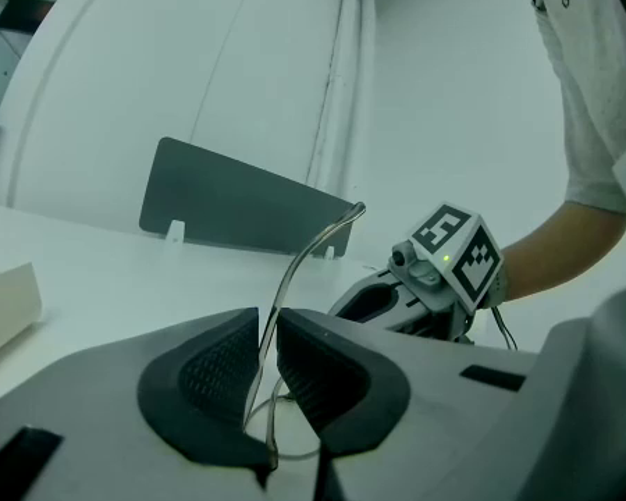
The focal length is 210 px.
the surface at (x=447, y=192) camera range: 35.7 inches
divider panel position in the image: (x=237, y=202)
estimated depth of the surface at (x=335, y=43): 31.8 inches
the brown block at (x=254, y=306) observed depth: not in frame
